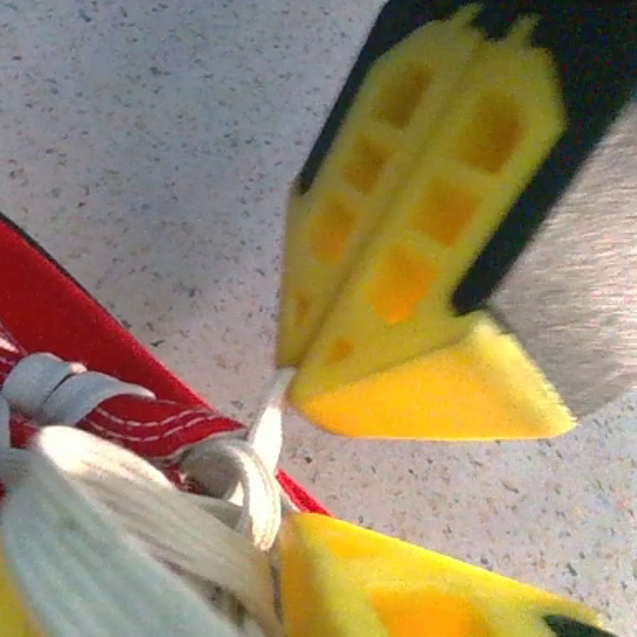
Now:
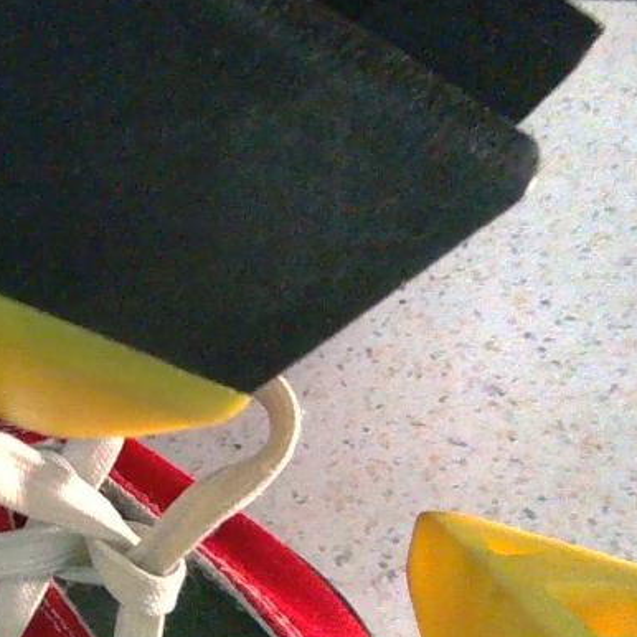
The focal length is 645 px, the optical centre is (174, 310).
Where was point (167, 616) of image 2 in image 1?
out of view
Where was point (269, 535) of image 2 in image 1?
hidden
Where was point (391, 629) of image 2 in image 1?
out of view
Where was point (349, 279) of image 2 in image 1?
moved
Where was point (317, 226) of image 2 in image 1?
moved
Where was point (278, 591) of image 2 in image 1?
hidden
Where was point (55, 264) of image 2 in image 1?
moved
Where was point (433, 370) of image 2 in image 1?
hidden
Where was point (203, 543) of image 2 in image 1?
hidden
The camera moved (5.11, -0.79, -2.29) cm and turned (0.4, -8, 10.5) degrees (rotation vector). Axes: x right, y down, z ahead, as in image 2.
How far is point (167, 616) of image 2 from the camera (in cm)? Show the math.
In image 1: out of view, so can't triangulate
Depth ~ 12.5 cm
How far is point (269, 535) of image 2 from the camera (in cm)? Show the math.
In image 1: hidden, so can't triangulate
Depth ~ 15.3 cm
